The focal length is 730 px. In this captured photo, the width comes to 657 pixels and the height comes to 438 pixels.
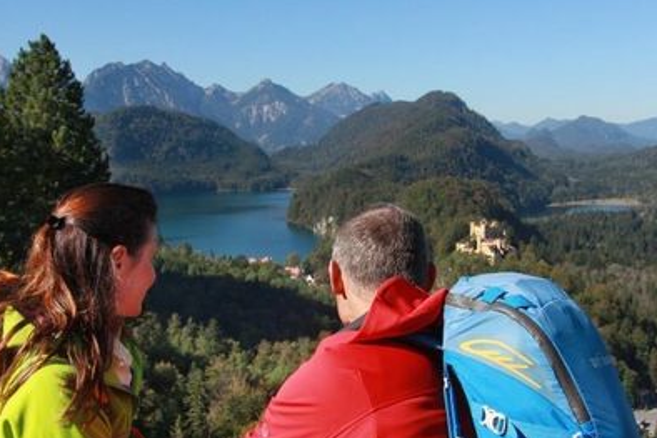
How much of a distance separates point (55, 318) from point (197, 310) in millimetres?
40151

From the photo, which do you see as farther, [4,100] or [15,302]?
[4,100]

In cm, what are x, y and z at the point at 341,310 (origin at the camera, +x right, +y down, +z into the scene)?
(3, 21, 166)

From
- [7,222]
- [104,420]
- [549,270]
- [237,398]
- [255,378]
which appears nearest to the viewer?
[104,420]

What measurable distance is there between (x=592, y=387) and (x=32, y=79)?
22319 millimetres

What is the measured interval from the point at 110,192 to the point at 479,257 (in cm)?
7380

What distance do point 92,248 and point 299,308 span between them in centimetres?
4574

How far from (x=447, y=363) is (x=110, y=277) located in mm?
720

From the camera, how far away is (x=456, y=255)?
7373 centimetres

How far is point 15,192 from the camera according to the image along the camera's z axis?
15346 millimetres

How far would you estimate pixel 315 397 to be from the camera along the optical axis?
1.32 metres

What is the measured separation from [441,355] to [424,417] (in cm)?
12

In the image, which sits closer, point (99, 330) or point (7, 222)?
point (99, 330)

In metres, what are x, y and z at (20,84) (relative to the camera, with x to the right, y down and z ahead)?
(-8.84, -3.86, 21.33)

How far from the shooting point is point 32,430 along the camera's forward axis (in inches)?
53.1

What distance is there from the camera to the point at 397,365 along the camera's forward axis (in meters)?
1.34

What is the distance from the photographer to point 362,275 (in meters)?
1.59

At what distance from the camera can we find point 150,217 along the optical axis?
1597 mm

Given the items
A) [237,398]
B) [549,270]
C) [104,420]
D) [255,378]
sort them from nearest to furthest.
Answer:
1. [104,420]
2. [237,398]
3. [255,378]
4. [549,270]

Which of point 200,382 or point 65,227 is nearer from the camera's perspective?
point 65,227

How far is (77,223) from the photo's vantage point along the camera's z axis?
1.51 metres

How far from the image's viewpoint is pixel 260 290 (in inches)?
1841

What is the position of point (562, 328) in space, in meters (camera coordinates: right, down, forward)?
(0.41, 0.19, 1.27)
